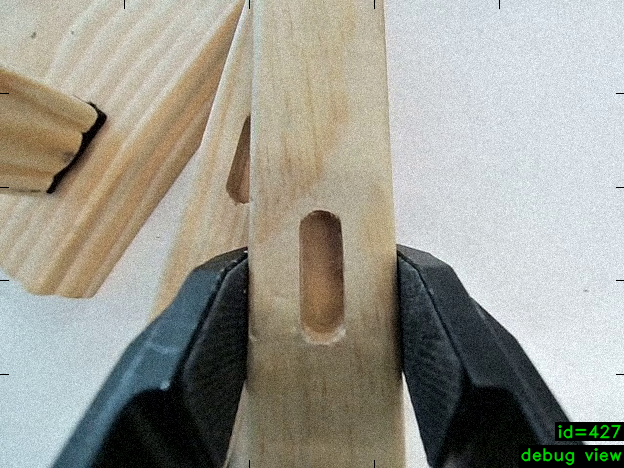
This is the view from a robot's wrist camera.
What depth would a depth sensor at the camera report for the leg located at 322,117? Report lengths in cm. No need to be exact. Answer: 9 cm.
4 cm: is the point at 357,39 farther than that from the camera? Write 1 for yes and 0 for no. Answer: 1
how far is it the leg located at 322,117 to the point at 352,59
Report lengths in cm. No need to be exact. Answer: 2 cm.
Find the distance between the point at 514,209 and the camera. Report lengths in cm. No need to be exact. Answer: 12 cm.
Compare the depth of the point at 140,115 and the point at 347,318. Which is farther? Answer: The point at 140,115.
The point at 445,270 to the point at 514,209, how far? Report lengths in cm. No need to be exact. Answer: 7 cm.
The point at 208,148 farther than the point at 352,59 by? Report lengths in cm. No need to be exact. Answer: 2 cm.
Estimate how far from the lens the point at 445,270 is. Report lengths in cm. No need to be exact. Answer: 7 cm.
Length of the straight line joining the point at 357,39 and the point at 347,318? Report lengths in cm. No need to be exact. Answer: 9 cm.
